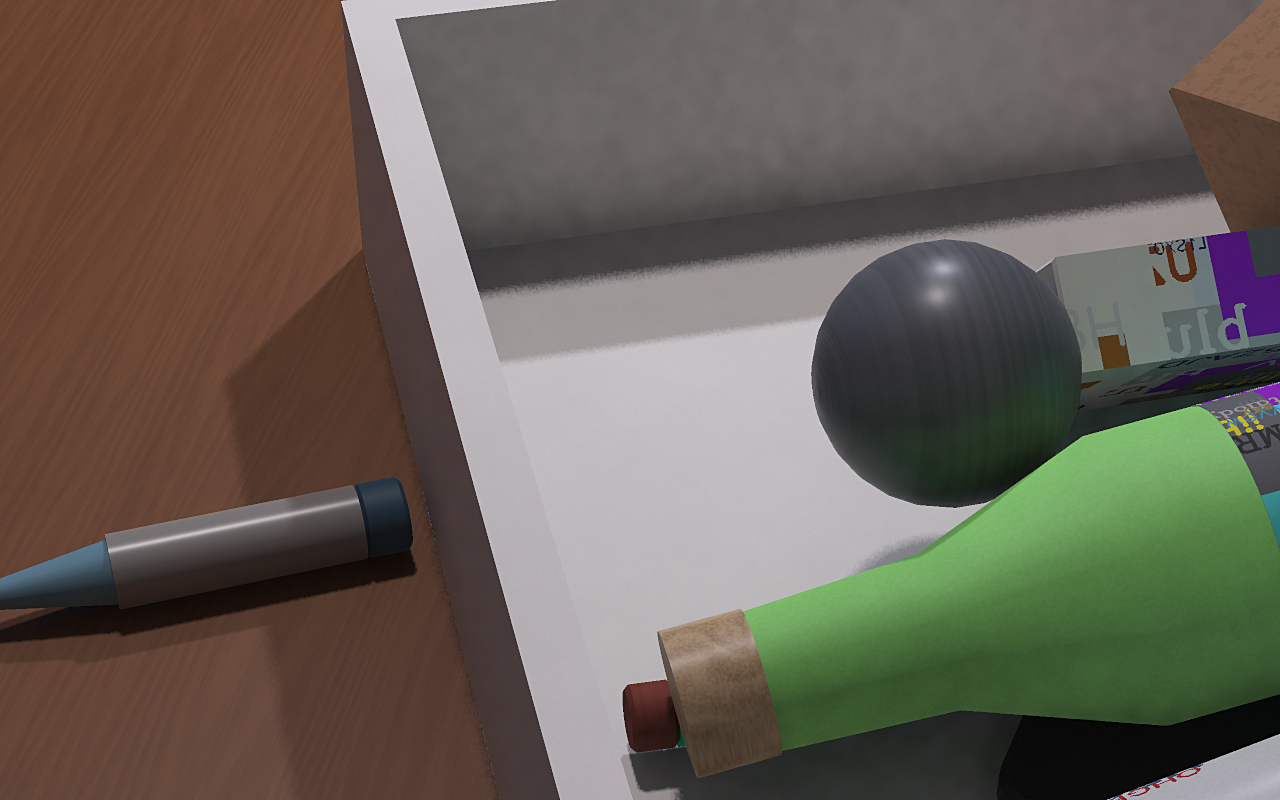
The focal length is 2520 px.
The ball located at <946, 373> has a depth from the camera of 50.5 cm.
Pixel <1243, 309> has a depth from the camera of 54.6 cm.
The marker located at <220, 550> has a depth from the camera of 55.7 cm.
Pixel <1101, 138> has a depth from the camera of 69.0 cm.
